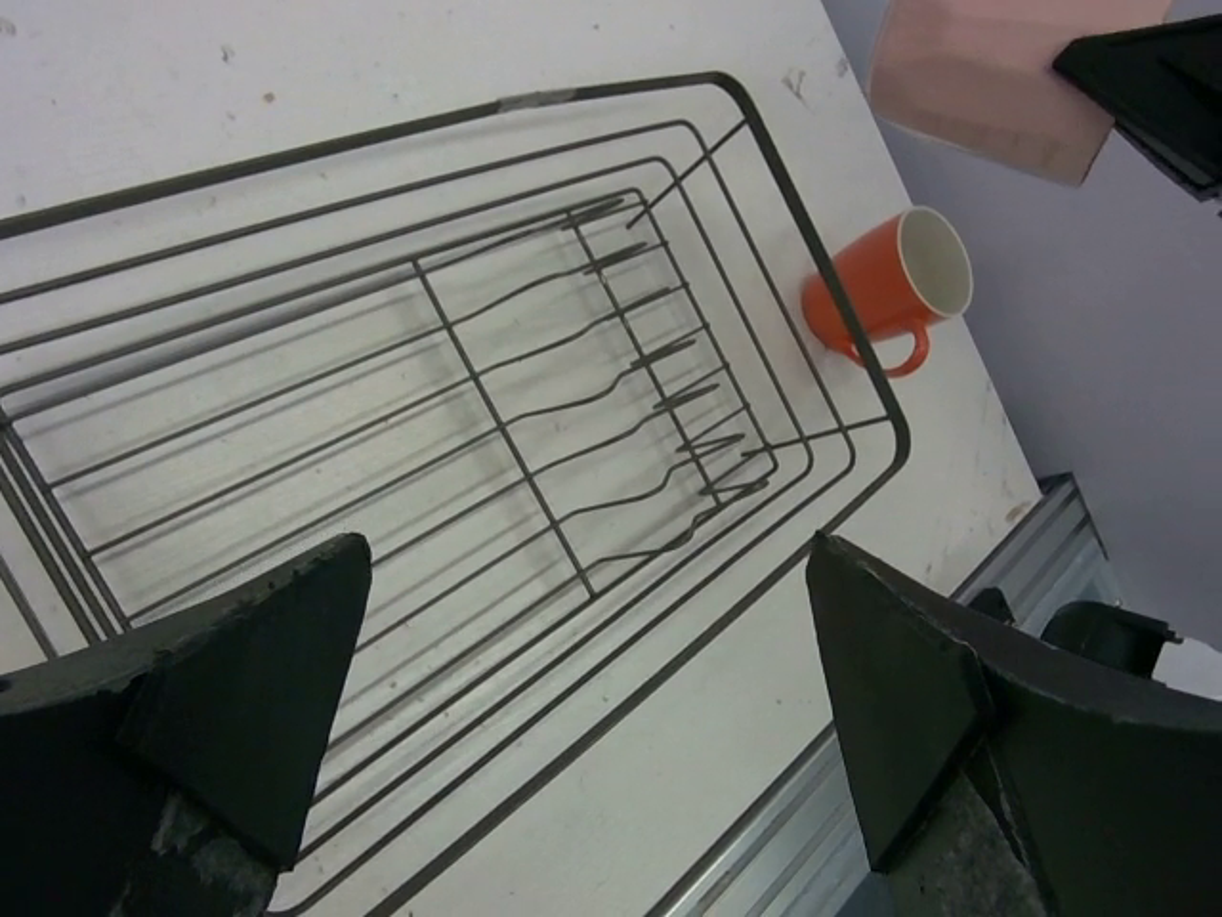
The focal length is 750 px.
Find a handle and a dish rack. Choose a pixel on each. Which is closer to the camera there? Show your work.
Handle: at (919, 329), depth: about 52.3 cm
Dish rack: at (493, 339), depth: about 43.8 cm
Depths: 43.8 < 52.3
Closer to the camera: dish rack
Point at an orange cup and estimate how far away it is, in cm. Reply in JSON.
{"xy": [898, 268], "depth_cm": 50.3}
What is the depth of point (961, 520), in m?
0.653
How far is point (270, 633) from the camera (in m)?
0.110
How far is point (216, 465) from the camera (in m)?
0.346
